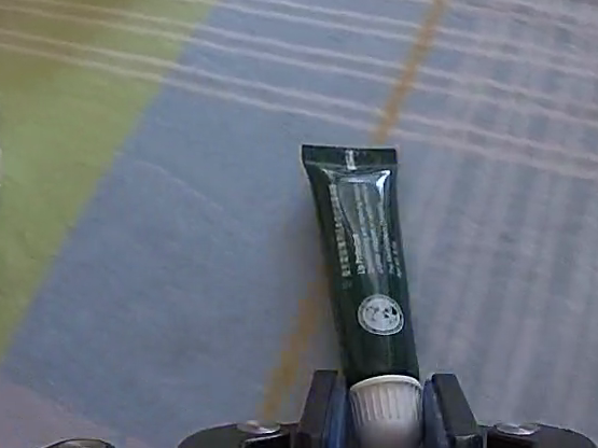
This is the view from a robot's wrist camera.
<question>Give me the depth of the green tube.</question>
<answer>18.8cm</answer>
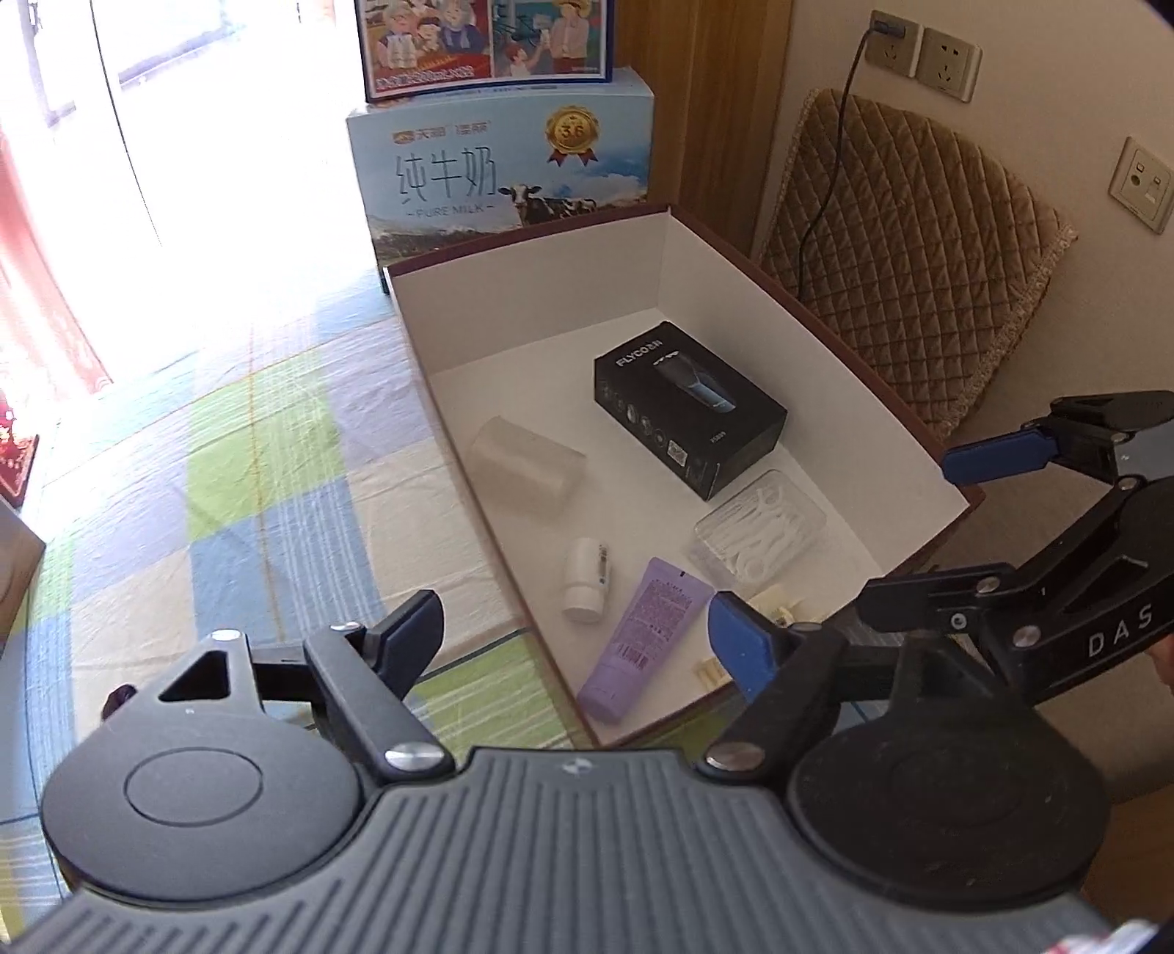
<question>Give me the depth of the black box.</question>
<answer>37.2cm</answer>
